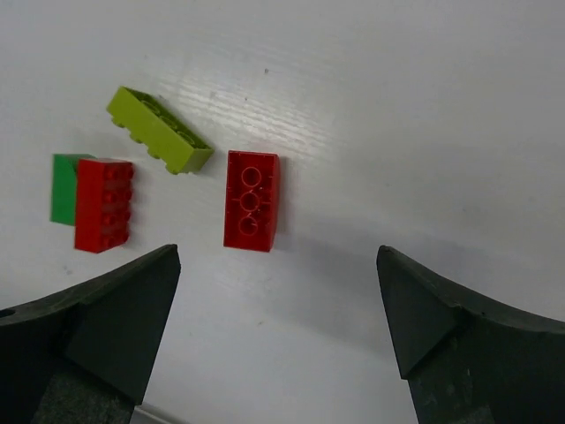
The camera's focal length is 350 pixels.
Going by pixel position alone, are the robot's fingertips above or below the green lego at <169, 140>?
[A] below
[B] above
A
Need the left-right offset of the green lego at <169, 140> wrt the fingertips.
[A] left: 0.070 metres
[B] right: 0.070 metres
A
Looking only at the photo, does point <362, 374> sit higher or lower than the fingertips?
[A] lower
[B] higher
A
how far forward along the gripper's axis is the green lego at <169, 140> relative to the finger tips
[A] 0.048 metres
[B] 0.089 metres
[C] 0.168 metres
B
